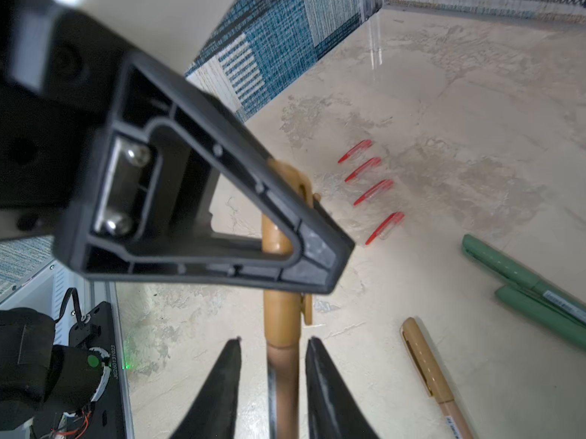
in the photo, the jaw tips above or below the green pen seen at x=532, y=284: below
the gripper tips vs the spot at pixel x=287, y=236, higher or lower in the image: lower
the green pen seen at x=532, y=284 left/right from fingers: 21.0 centimetres right
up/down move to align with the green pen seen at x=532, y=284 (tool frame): 5.3 centimetres down
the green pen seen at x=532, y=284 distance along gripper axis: 9.3 centimetres
